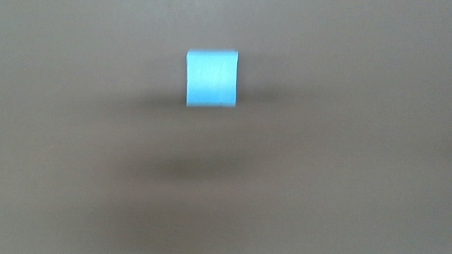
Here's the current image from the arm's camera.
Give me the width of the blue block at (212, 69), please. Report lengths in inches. 2.4
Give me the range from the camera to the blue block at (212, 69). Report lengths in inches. 15.7
